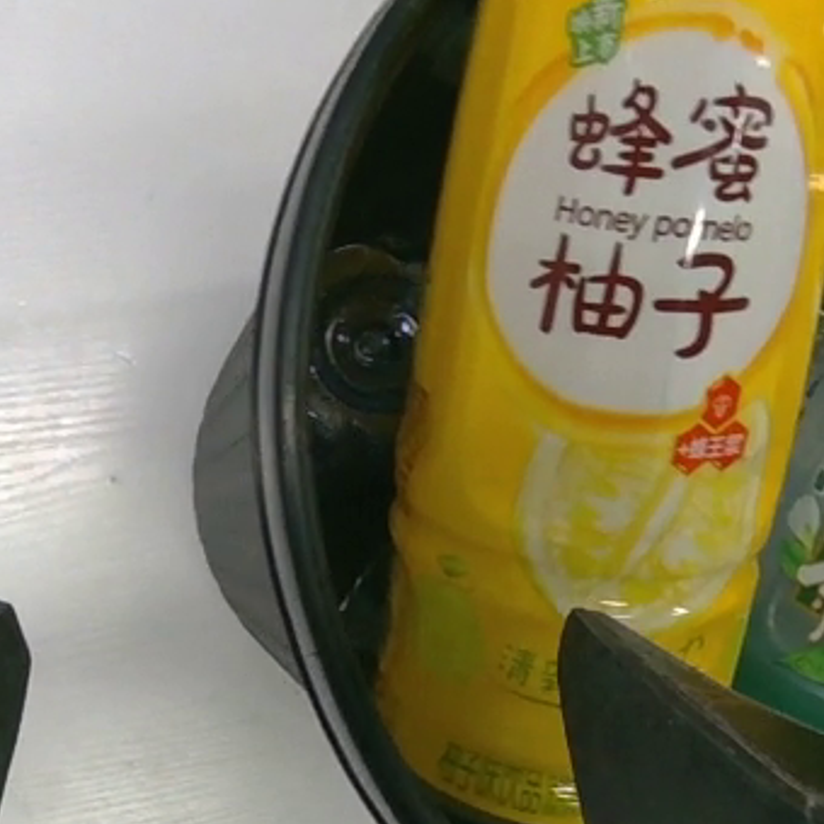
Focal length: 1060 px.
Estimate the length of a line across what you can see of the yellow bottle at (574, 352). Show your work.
Physical size ~ 6.0 cm
Opposite edges: (423, 327), (801, 391)
Size in the image = sqrt((801 - 423)**2 + (391 - 327)**2) = 383 px
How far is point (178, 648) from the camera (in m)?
0.427
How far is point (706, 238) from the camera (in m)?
0.149
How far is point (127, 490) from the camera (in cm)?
42.2
